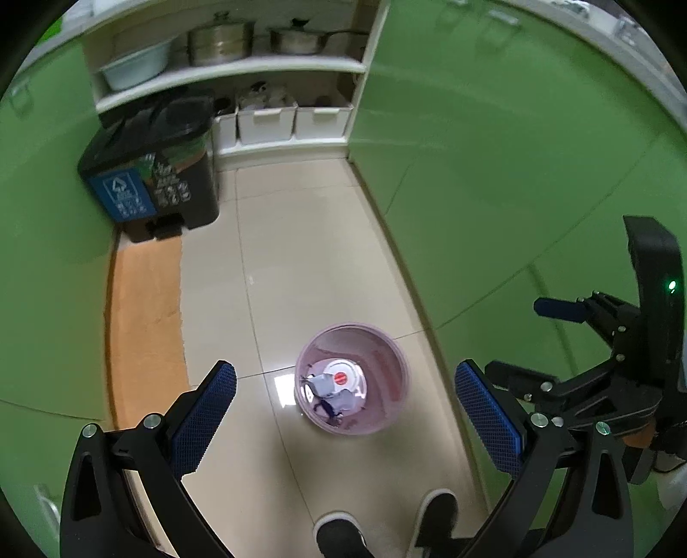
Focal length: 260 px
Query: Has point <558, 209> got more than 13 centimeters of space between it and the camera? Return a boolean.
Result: true
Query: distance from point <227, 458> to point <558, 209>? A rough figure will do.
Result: 83 centimeters
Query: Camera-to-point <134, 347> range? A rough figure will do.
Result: 55 centimeters
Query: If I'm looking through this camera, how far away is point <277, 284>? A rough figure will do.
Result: 72 centimeters
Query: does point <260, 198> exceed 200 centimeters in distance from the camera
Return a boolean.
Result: false
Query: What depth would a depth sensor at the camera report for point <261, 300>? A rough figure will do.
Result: 69 centimeters
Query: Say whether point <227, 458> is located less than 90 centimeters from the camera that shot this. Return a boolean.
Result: true
